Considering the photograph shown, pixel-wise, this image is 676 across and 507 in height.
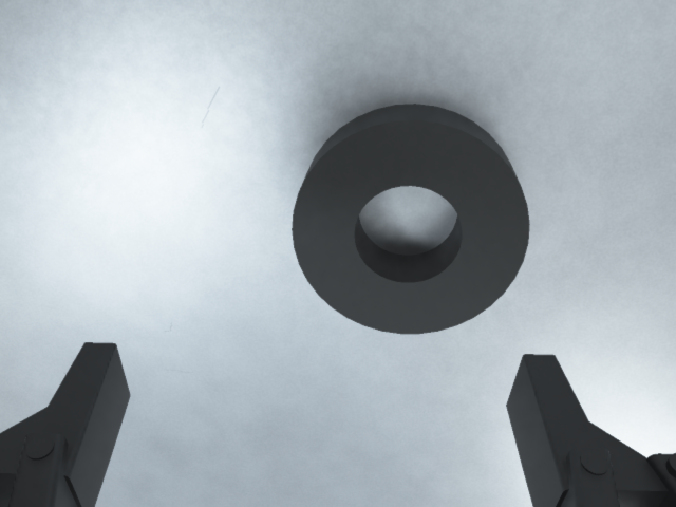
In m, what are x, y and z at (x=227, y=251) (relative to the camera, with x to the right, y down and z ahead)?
(-0.039, -0.001, 0.218)

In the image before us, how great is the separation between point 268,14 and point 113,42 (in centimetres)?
4.9

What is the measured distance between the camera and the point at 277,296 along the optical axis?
0.736 feet

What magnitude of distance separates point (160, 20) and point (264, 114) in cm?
4.1

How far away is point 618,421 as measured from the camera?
23.4cm

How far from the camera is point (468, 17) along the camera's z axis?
0.176m

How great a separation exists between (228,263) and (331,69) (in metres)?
0.077

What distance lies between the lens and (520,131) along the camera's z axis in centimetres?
18.9

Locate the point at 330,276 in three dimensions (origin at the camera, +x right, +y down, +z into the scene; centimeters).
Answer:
(-0.3, 0.7, 19.6)

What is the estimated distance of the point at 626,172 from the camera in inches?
7.56

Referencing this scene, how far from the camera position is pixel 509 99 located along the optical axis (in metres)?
0.185

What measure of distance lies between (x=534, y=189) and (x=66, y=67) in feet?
0.499

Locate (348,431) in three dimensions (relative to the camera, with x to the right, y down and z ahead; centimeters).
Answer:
(0.4, 7.1, 25.0)

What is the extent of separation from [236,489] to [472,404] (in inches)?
4.38

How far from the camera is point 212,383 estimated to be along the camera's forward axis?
246 millimetres

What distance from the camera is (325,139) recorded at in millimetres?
196

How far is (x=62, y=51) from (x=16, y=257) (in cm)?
8.1

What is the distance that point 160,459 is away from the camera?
26.8cm

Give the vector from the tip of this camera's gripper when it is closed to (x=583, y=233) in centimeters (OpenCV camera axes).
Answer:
(8.3, -3.3, 6.8)
